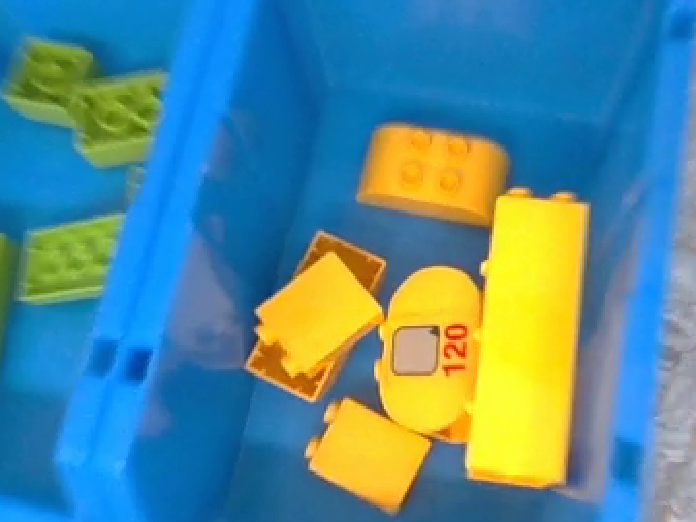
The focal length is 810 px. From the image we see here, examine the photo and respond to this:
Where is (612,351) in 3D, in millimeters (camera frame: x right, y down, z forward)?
(77, 27, 234)

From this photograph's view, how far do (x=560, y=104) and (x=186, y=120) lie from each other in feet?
0.566

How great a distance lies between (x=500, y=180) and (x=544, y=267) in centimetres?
7.8

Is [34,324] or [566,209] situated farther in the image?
[34,324]

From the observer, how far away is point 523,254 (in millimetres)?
278

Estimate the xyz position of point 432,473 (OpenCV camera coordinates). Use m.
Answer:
(0.034, 0.085, 0.320)

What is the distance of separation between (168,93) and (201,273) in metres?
0.059

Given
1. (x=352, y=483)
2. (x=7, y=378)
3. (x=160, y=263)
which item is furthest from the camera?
(x=7, y=378)

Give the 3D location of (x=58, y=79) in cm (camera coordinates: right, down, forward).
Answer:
(-13.2, -8.3, 37.3)

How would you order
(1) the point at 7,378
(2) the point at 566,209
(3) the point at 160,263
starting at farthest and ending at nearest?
(1) the point at 7,378 → (2) the point at 566,209 → (3) the point at 160,263

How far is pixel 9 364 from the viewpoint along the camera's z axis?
0.355 meters

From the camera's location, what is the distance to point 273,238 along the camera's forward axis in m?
0.334

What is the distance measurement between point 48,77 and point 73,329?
0.118 m

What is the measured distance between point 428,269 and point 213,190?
9.3cm

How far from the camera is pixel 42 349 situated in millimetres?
356

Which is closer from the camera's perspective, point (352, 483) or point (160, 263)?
point (160, 263)

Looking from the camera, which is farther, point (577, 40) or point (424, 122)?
point (424, 122)

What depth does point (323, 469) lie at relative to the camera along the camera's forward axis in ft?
1.021

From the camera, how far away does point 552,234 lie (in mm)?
279

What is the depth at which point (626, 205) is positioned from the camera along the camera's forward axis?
0.853ft

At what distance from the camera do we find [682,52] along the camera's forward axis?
0.248 meters

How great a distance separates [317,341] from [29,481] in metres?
0.139

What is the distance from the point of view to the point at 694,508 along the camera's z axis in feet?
1.014
